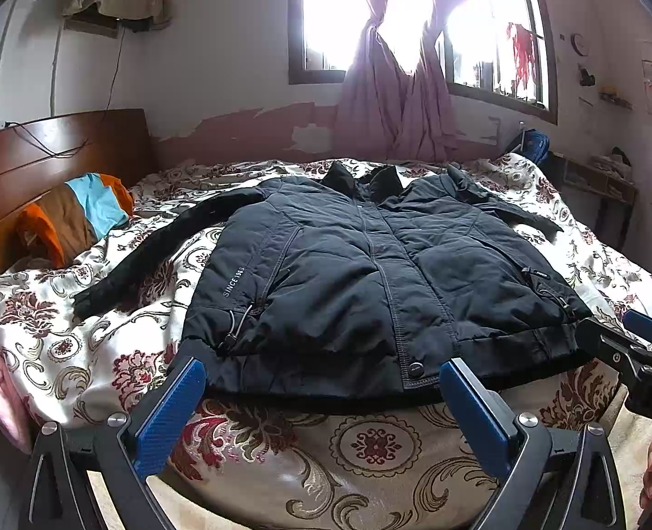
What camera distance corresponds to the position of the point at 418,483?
0.174 meters

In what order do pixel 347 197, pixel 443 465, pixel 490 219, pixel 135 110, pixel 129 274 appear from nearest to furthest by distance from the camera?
pixel 443 465 < pixel 129 274 < pixel 490 219 < pixel 347 197 < pixel 135 110

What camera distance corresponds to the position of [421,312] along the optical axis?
0.869ft

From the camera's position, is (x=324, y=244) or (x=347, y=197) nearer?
(x=324, y=244)

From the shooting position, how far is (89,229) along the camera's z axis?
0.651 meters

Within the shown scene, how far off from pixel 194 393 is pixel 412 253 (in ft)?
1.216

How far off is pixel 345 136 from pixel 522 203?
0.930 metres

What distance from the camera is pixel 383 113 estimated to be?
4.215 ft

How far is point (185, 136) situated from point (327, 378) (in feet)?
5.323

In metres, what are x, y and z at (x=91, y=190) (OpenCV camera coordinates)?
(-0.848, -0.286, 0.735)

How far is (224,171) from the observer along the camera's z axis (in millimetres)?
1197

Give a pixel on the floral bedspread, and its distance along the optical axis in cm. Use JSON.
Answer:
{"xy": [112, 340], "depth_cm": 24.9}

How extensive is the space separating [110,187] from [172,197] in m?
0.321

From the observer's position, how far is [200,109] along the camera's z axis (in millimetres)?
1293

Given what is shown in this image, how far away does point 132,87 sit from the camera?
1.056 metres

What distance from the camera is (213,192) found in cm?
108.1

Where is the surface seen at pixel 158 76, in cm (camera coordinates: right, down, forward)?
(-95.5, -110.2, 114.3)

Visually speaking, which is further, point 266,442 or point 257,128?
point 257,128

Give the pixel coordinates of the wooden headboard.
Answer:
[29, 162]
